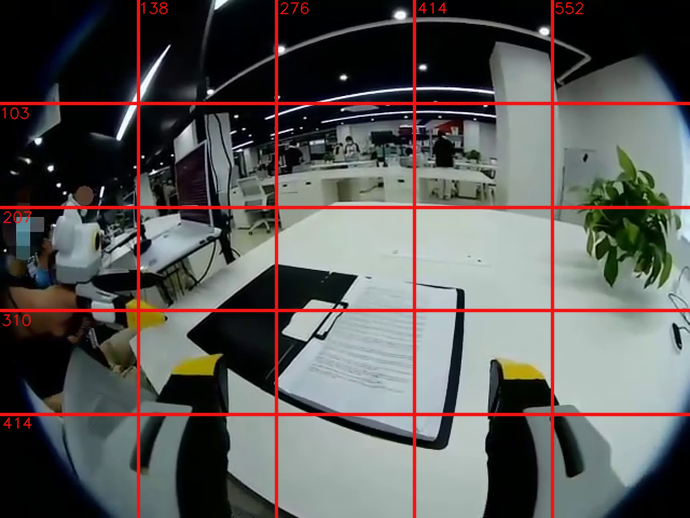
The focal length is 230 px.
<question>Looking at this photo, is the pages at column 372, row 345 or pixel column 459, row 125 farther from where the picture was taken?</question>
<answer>Pixel column 459, row 125.</answer>
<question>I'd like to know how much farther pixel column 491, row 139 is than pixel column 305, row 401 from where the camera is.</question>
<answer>Approx. 477 centimeters.</answer>
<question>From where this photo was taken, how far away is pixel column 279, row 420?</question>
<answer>Approx. 22 centimeters.</answer>
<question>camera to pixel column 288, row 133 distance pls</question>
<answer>Approx. 524 centimeters.</answer>
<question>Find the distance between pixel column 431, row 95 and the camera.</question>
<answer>Approx. 456 centimeters.</answer>
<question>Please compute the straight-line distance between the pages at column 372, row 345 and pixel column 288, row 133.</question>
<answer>Approx. 639 centimeters.</answer>
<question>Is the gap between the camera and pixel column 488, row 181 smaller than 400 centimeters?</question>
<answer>Yes.</answer>
